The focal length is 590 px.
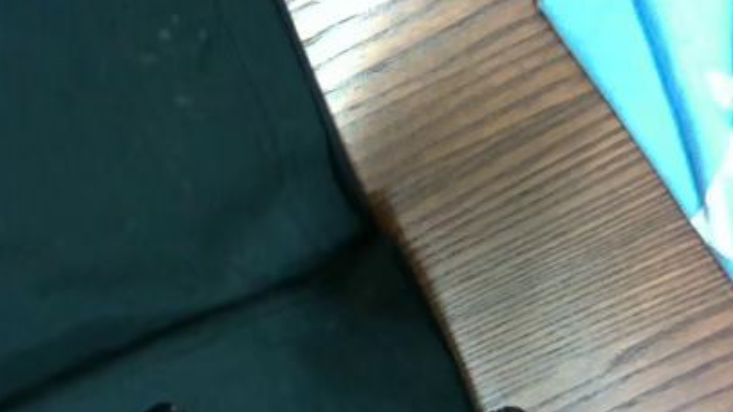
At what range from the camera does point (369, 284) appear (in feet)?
0.716

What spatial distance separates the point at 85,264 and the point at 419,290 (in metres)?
0.130

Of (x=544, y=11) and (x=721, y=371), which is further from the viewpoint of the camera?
(x=721, y=371)

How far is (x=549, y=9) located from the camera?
184mm

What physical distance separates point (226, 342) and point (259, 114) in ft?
0.299

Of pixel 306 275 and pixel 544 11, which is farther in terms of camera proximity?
pixel 306 275

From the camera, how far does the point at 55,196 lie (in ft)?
0.709

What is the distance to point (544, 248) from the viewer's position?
212mm

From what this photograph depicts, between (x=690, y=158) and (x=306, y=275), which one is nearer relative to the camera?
(x=690, y=158)

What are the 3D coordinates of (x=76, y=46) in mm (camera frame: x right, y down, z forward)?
(-102, -56, 201)

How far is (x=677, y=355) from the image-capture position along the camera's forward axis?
22.0cm

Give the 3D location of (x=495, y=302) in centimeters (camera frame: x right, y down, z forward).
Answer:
(4.7, 3.6, 21.8)

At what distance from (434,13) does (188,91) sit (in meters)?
0.088

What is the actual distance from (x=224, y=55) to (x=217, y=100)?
0.051ft

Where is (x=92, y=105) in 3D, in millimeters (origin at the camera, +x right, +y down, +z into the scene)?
(-99, -36, 206)

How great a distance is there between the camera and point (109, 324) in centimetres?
22.9

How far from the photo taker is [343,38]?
0.645ft

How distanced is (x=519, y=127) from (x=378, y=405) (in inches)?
4.69

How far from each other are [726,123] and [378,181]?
0.111m

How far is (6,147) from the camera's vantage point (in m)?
0.212

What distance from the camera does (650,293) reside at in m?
0.214
